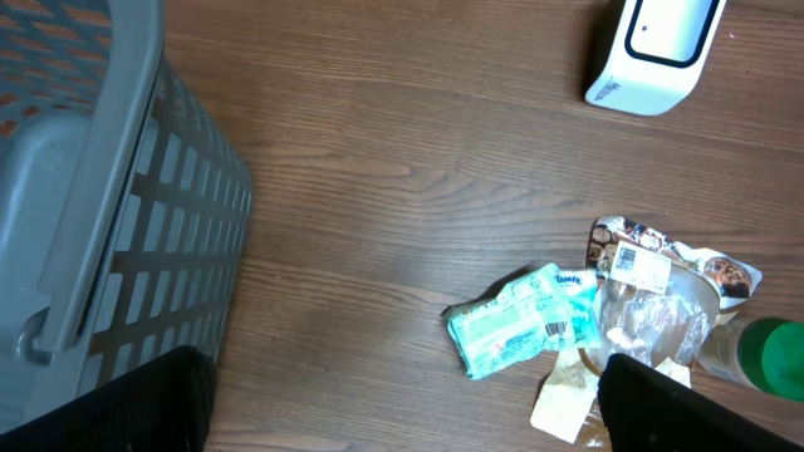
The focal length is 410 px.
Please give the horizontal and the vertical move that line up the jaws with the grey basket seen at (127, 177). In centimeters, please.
For a straight-on approach to the grey basket seen at (127, 177), shift the end effector 10.5 centimeters left and 2.1 centimeters up.
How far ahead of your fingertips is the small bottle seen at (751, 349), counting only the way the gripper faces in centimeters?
The forward offset of the small bottle seen at (751, 349) from the gripper's fingertips along the tool axis is 19.8 centimeters.
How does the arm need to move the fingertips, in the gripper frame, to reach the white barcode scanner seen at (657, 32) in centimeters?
Measured from the fingertips in the gripper frame, the white barcode scanner seen at (657, 32) lies 23.5 centimeters right, 7.0 centimeters up and 34.6 centimeters forward.
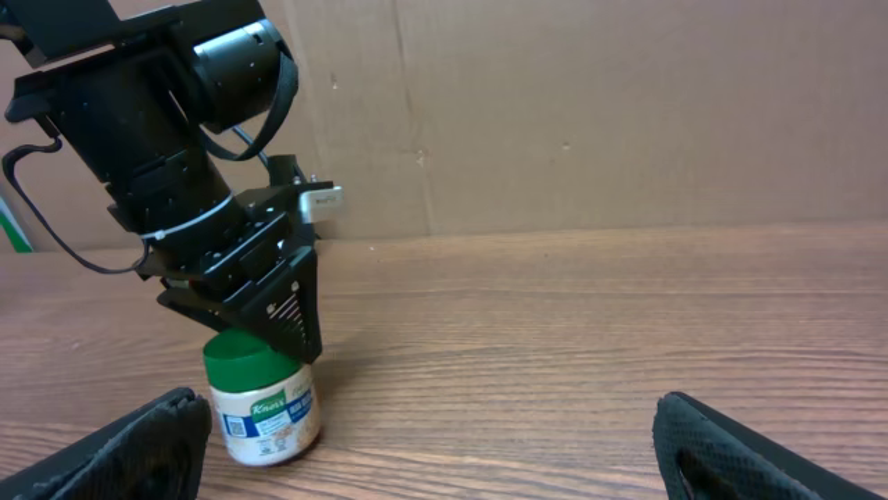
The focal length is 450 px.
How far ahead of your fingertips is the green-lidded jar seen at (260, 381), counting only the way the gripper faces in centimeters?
The forward offset of the green-lidded jar seen at (260, 381) from the gripper's fingertips along the tool axis is 15.1 centimeters.
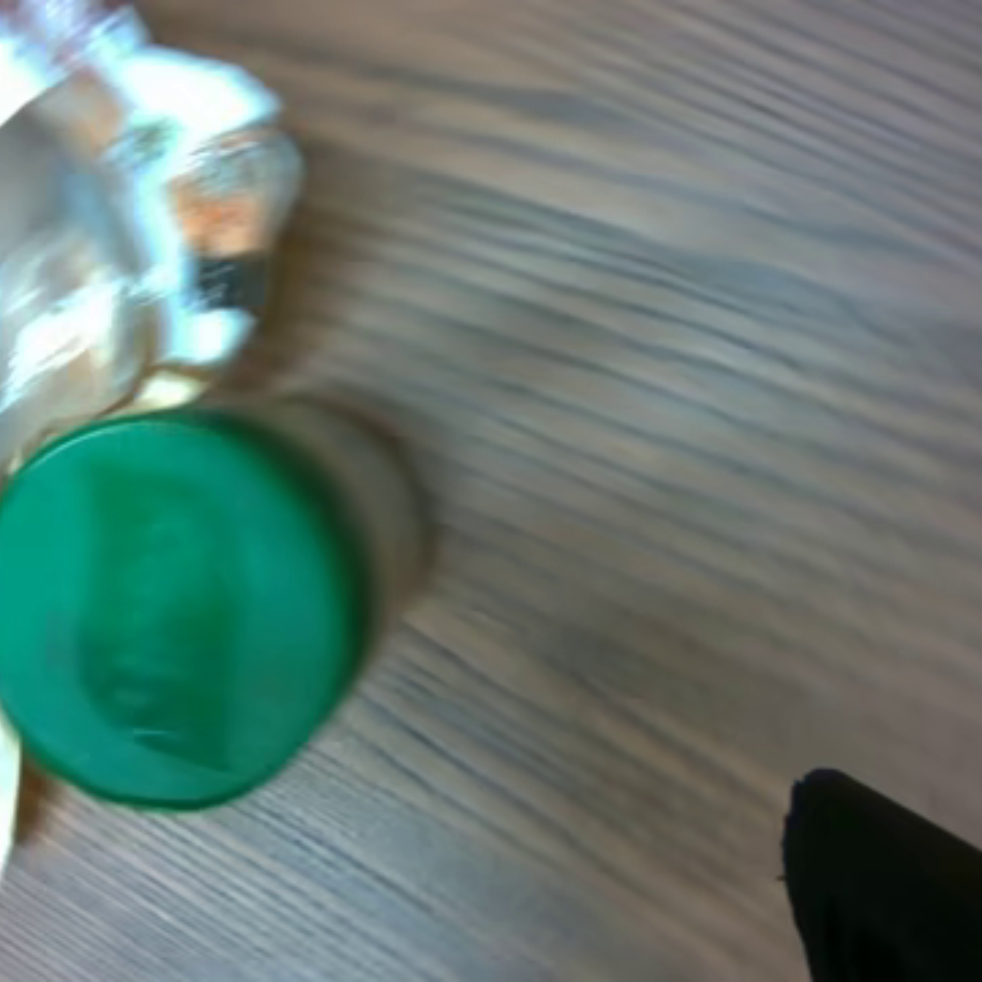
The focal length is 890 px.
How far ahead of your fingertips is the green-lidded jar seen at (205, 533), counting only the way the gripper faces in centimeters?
The forward offset of the green-lidded jar seen at (205, 533) from the gripper's fingertips along the tool axis is 5.0 centimeters.
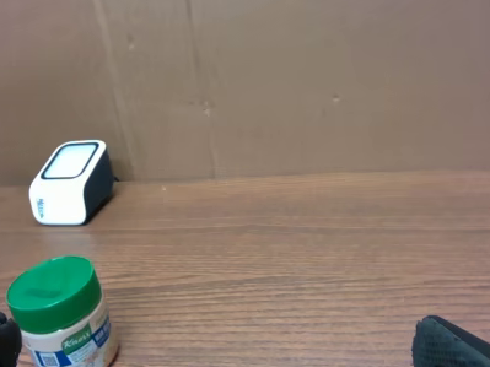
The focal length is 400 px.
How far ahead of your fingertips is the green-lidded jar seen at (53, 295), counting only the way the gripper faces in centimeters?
The forward offset of the green-lidded jar seen at (53, 295) from the gripper's fingertips along the tool axis is 15.9 centimeters.
